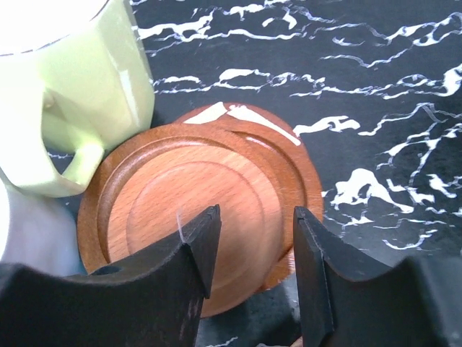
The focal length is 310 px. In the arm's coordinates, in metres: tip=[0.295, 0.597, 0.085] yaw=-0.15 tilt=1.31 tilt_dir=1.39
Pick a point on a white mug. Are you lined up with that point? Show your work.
White mug: pixel (20, 227)
Spot straight below the gripper: (252, 222)
Offset right in the image ~ -0.086 m
Offset up in the image ~ -0.015 m
Image right, in the arm's axes = (cos(yaw), sin(yaw)) = (cos(-0.15), sin(-0.15)) = (0.989, -0.149)
Image up, in the arm's axes = (-sin(yaw), cos(yaw)) = (0.149, 0.989)
Move = offset right * image right + offset up * image up = -0.086 * (0.989, -0.149) + (-0.015) * (0.149, 0.989) = (-0.087, -0.002) m
Target = tip + move = (0.295, 0.597) + (-0.087, -0.002) = (0.208, 0.595) m
Length of the move = sqrt((-0.087)**2 + (-0.002)**2) = 0.087 m
Lined up (within 0.02 m)? 0.087 >= 0.02, so no
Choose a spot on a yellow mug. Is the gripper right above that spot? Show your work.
Yellow mug: pixel (58, 72)
Spot straight below the gripper: (252, 222)
Offset right in the image ~ -0.077 m
Offset up in the image ~ 0.039 m
Image right, in the arm's axes = (cos(yaw), sin(yaw)) = (cos(-0.15), sin(-0.15)) = (0.989, -0.149)
Image up, in the arm's axes = (-sin(yaw), cos(yaw)) = (0.149, 0.989)
Move = offset right * image right + offset up * image up = -0.077 * (0.989, -0.149) + 0.039 * (0.149, 0.989) = (-0.070, 0.050) m
Target = tip + move = (0.295, 0.597) + (-0.070, 0.050) = (0.225, 0.647) m
Length of the move = sqrt((-0.070)**2 + 0.050**2) = 0.086 m
Lined up (within 0.02 m)? 0.086 >= 0.02, so no
